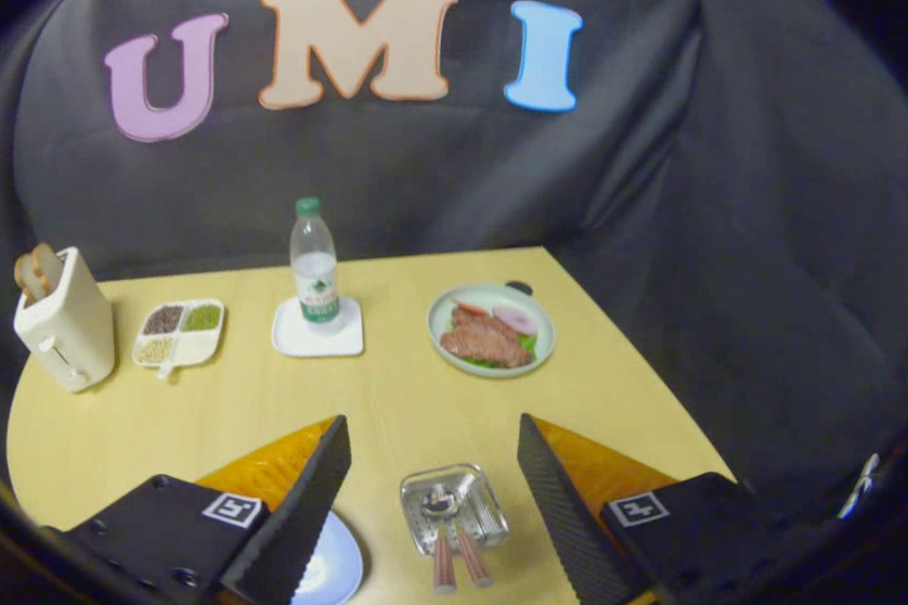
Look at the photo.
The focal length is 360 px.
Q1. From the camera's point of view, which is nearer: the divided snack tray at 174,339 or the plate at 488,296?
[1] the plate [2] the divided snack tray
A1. 2

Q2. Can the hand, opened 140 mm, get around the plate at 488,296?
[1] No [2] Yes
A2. 1

